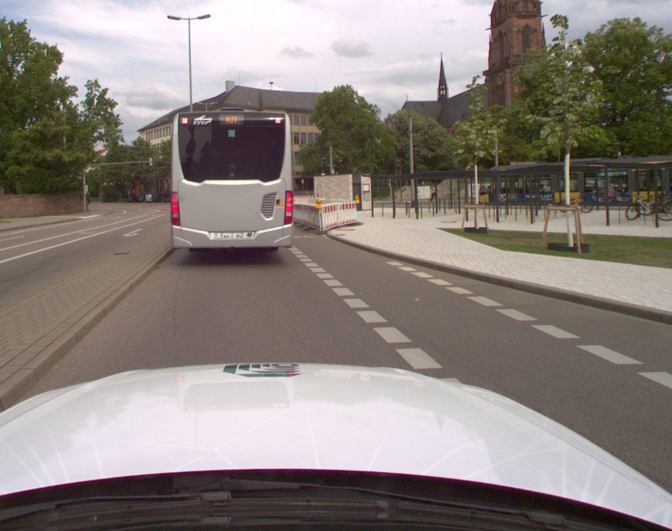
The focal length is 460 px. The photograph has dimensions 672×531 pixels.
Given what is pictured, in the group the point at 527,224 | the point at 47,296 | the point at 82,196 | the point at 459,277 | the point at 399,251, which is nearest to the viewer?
the point at 47,296

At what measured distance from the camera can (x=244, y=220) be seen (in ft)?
29.7

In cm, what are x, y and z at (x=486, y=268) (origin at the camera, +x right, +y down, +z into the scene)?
(260, -1, 910)

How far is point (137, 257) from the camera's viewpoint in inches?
387

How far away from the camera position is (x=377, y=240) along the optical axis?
1401 centimetres

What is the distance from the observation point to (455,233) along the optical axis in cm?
1782

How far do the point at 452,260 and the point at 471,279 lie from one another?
1581 millimetres

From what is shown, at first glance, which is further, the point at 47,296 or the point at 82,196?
the point at 82,196

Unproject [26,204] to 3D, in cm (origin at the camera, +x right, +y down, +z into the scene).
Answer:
(-3030, -555, 4041)

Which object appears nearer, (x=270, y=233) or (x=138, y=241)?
(x=270, y=233)

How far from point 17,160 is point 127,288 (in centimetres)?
5147

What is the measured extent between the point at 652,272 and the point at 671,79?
2321 inches

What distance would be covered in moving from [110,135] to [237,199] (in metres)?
46.2

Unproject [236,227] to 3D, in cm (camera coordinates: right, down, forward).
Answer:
(-205, -74, 910)

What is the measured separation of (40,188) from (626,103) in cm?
6369

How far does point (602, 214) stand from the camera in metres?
26.1

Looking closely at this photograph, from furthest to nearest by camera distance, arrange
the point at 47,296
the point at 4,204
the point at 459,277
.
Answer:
the point at 4,204 > the point at 459,277 > the point at 47,296

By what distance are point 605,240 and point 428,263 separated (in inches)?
390

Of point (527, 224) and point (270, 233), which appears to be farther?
point (527, 224)

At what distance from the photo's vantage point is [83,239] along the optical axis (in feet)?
55.1

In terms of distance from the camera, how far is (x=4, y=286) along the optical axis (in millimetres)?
7523

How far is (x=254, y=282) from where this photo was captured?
7.72 meters

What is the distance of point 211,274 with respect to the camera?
869 cm
